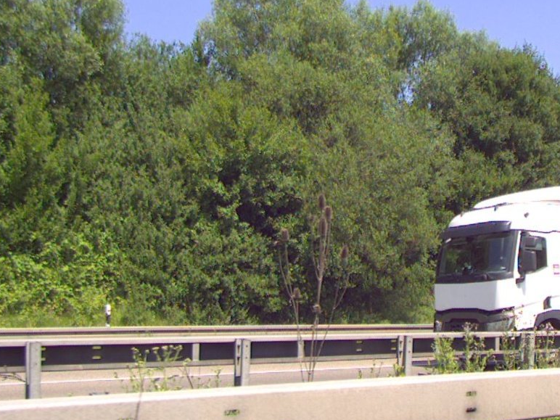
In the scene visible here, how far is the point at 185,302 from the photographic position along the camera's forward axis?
24.5m

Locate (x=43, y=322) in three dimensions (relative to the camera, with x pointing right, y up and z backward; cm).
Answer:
(-598, -274, -1808)

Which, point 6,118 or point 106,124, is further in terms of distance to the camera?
point 106,124

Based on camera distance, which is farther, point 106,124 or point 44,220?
point 106,124

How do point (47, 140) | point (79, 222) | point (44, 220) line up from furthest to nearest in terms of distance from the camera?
point (47, 140), point (79, 222), point (44, 220)

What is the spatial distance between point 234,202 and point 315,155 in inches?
134

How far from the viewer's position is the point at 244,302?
2588 centimetres

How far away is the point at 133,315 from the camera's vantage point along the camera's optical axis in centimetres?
2237

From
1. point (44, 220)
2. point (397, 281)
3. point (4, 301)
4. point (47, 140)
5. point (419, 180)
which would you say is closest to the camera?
point (4, 301)

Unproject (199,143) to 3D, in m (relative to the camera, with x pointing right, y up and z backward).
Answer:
(-3.00, 2.38, -27.48)

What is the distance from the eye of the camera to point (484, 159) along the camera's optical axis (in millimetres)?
32556

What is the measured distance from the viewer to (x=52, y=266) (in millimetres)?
23278

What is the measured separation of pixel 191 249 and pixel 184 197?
8.82ft

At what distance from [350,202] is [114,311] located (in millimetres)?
9447

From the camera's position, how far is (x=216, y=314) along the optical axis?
24.9 m

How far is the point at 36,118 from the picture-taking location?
23.9 meters

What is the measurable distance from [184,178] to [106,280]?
4484 millimetres

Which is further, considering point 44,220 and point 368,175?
point 368,175

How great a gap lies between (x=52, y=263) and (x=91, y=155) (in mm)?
4210

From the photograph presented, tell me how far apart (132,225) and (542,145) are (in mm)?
19537

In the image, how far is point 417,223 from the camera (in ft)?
88.8

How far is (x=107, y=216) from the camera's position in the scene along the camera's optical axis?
82.2 ft

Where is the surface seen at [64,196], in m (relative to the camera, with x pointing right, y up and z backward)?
(-7.26, 0.38, -24.64)
